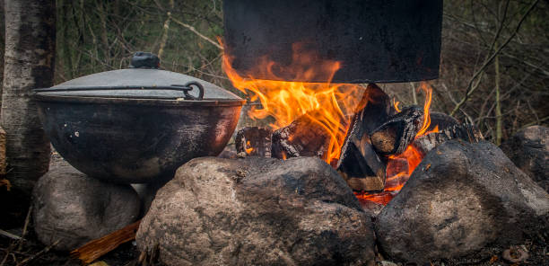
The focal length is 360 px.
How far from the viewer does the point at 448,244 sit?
169 centimetres

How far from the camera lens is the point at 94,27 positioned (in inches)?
230

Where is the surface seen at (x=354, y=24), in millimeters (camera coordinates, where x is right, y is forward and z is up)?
(471, 2117, 634)

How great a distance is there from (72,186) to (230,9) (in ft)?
4.87

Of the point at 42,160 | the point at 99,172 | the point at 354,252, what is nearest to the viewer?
the point at 354,252

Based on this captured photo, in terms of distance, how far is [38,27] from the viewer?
7.48 feet

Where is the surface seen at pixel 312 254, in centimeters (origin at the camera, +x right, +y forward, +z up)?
(17, 158, -53)

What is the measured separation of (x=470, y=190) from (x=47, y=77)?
8.47ft

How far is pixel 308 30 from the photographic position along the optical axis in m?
2.15

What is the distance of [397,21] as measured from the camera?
7.07 ft

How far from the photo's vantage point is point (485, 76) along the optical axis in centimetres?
471

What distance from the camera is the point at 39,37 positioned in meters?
2.29

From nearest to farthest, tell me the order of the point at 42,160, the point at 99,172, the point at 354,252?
the point at 354,252 < the point at 99,172 < the point at 42,160

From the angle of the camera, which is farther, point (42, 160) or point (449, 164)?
point (42, 160)

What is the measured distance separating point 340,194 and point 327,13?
3.49 ft

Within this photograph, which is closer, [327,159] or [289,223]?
[289,223]

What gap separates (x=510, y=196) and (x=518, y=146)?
917mm

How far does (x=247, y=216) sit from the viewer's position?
5.41 ft

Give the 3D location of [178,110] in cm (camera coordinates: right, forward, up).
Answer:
(-51, 193, 12)

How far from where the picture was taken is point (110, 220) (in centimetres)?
206

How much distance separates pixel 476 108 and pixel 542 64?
33.3 inches

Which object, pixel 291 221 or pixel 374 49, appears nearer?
pixel 291 221

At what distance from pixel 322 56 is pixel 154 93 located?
991 millimetres
